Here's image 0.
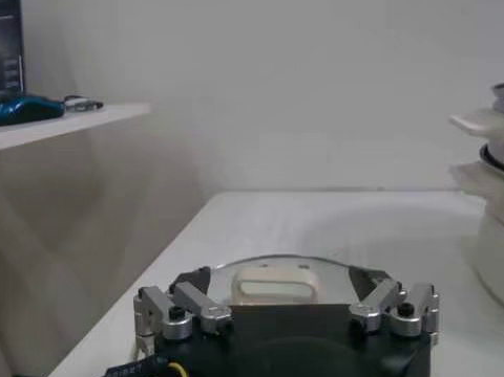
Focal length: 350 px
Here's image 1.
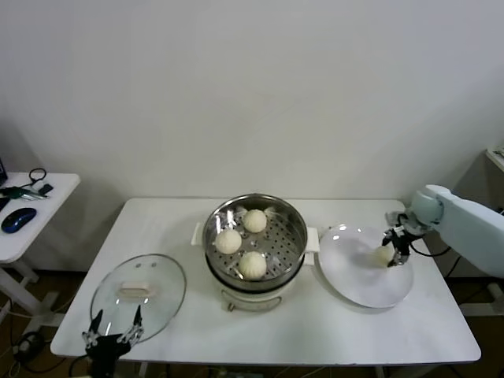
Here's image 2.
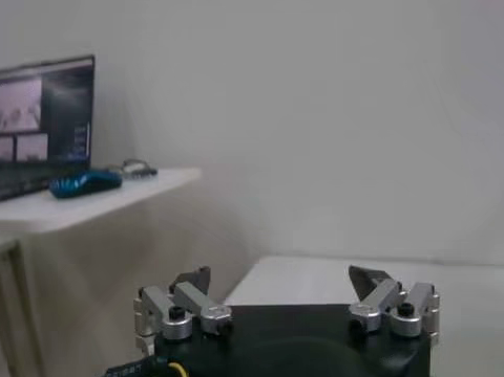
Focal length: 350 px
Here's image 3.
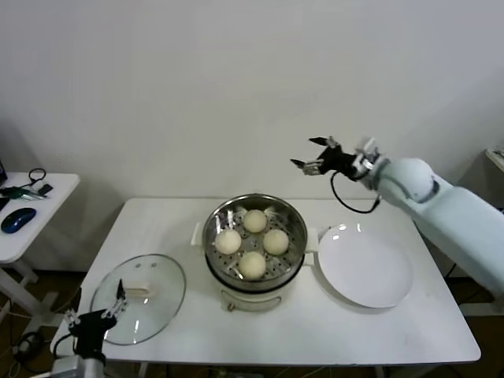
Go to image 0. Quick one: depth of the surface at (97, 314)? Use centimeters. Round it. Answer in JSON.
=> {"estimate_cm": 103}
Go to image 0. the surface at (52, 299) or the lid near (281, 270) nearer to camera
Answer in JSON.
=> {"estimate": "lid near (281, 270)"}
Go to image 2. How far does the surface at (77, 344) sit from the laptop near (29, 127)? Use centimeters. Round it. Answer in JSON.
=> {"estimate_cm": 68}
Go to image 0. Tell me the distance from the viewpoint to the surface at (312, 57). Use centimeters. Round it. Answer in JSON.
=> {"estimate_cm": 66}
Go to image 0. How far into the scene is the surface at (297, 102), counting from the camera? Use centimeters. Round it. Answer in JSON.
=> {"estimate_cm": 69}
